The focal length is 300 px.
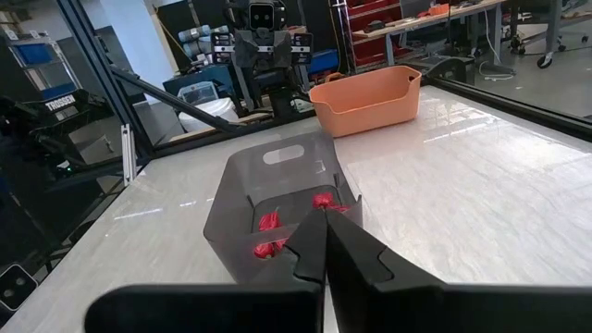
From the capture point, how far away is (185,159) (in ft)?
2.249

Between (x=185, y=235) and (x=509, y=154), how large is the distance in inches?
17.43

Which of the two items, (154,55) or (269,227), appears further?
(154,55)

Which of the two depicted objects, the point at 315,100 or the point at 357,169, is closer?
the point at 357,169

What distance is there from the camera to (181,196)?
52.0cm

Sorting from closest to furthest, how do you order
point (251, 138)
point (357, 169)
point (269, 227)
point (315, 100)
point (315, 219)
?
1. point (315, 219)
2. point (269, 227)
3. point (357, 169)
4. point (315, 100)
5. point (251, 138)

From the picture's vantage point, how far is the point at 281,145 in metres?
0.408

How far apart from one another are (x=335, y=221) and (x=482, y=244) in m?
0.245

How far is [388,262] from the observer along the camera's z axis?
0.067 metres

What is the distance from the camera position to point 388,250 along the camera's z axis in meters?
0.074

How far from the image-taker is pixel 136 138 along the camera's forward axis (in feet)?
2.346

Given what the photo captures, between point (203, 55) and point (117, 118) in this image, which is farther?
point (203, 55)

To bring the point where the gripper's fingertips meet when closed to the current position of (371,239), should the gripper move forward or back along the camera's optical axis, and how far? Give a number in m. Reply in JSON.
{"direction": "back", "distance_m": 0.029}

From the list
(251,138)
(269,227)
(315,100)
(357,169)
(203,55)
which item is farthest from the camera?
(203,55)

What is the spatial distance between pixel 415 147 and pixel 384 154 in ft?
0.164

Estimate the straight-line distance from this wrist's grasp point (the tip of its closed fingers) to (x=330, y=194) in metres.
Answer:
0.263

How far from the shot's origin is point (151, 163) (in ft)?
2.383

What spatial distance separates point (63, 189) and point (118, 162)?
5.57 inches

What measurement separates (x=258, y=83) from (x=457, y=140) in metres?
0.428

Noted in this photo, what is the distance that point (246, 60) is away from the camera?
0.517 metres

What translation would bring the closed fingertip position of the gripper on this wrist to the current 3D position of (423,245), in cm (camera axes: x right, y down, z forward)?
(11.2, 5.6, 18.2)

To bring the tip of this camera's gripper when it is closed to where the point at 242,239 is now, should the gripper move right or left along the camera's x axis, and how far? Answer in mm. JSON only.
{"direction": "left", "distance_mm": 54}

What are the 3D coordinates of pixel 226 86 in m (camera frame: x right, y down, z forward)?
(-0.632, -0.730, 2.657)

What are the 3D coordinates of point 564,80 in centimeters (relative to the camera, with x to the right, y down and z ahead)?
(227.6, -75.1, 253.6)

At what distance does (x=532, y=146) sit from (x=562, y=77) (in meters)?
3.090

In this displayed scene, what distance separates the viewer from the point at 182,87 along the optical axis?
2.652 m

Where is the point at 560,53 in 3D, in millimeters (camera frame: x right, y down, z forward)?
(2806, -1239, 3183)
